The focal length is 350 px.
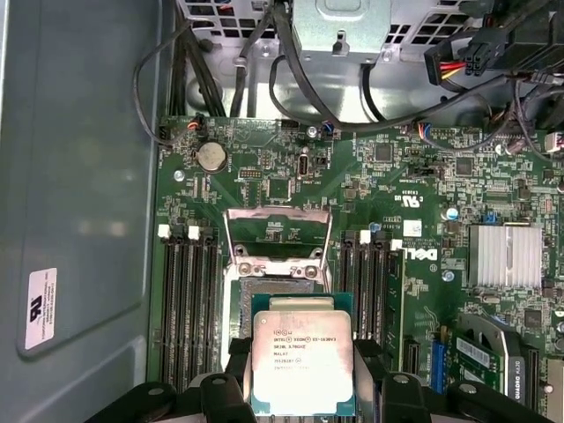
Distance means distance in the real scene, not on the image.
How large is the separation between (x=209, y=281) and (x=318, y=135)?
0.130 metres

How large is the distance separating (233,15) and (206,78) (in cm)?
4.9

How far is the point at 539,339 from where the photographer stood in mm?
244

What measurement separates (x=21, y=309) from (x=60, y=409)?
6.1cm

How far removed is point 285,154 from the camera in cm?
25.1

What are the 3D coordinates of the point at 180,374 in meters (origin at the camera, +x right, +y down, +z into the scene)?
(-0.072, 0.112, 0.245)

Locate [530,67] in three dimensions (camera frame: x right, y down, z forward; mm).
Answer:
(147, -88, 204)

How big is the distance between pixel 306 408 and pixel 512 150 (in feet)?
0.737

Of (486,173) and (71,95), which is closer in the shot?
(71,95)

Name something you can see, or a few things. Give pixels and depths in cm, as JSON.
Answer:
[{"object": "cpu cover", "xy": [279, 236], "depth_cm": 24.9}, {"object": "green board", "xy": [379, 203], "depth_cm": 24.9}]

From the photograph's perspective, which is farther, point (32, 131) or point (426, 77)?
point (426, 77)

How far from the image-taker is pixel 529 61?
196mm

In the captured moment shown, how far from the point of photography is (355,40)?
0.559 feet

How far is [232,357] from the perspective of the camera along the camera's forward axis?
5.10 inches

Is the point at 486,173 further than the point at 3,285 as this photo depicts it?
Yes

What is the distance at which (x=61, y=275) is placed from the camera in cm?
15.2

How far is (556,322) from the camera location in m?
0.244

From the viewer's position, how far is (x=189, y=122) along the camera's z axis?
0.253 metres
